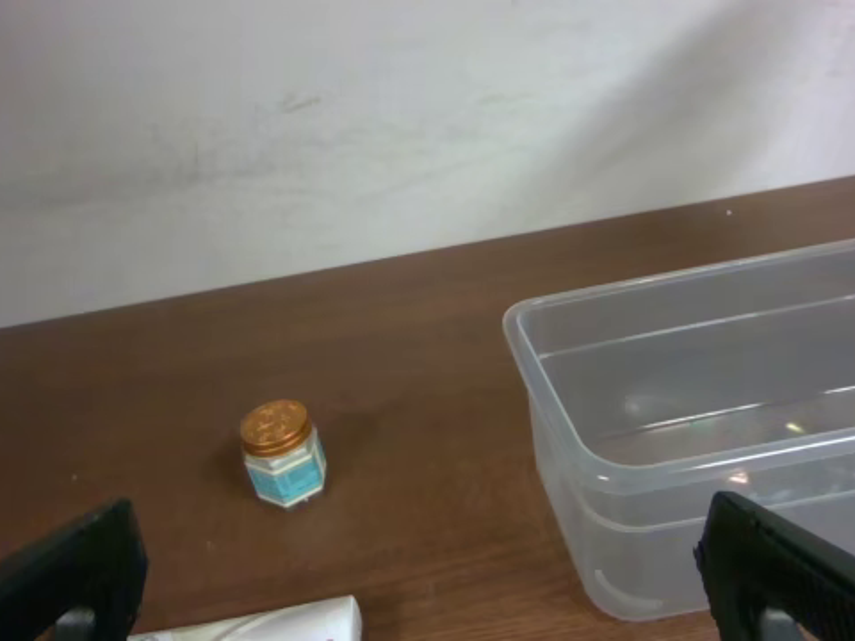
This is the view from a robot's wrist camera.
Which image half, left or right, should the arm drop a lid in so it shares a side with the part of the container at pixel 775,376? right
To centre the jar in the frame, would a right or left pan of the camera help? left
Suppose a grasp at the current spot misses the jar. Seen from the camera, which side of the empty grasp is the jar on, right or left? left
